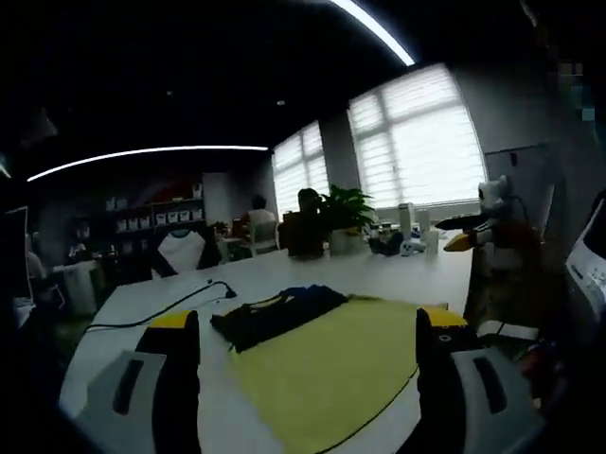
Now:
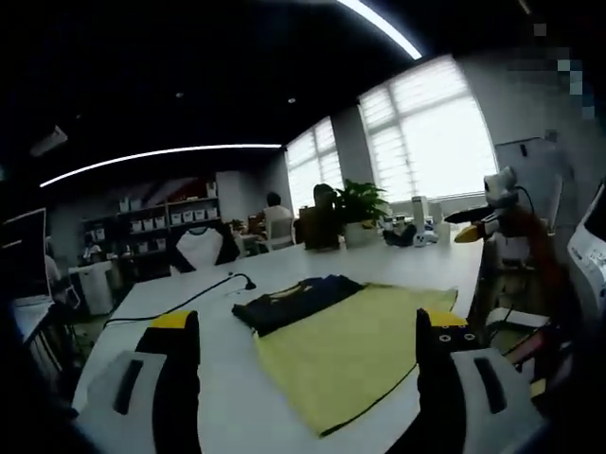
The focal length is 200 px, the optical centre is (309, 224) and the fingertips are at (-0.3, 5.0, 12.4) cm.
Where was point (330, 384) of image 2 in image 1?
[313, 408]
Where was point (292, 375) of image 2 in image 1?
[271, 397]
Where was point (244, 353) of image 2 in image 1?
[221, 370]
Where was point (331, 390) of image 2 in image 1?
[314, 414]
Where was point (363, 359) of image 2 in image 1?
[347, 381]
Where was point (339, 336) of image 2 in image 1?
[322, 354]
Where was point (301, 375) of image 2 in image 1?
[281, 397]
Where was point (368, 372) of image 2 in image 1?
[353, 395]
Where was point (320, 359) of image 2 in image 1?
[301, 380]
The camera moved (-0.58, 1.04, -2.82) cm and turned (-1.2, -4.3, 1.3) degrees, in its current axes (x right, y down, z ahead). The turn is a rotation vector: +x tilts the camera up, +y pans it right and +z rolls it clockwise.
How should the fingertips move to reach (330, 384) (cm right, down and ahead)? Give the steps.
Match in image 1: (313, 408)
Lens distortion: too large to triangulate
Estimated depth ≈ 19.1 cm
Right of the camera ≈ 2.7 cm
Down from the camera ≈ 20.3 cm
From the fingertips = (right, down, depth) - fingertips = (2.7, 20.3, 19.1) - (-0.3, 5.0, 12.4) = (3.0, 15.3, 6.7) cm
Is that point where the fingertips would close? no
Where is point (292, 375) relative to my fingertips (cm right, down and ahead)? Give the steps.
Match in image 1: (271, 397)
Lens distortion: too large to triangulate
Estimated depth ≈ 21.6 cm
Right of the camera ≈ -2.4 cm
Down from the camera ≈ 21.0 cm
From the fingertips = (right, down, depth) - fingertips = (-2.4, 21.0, 21.6) - (-0.3, 5.0, 12.4) = (-2.1, 16.0, 9.2) cm
Is that point where the fingertips would close? no
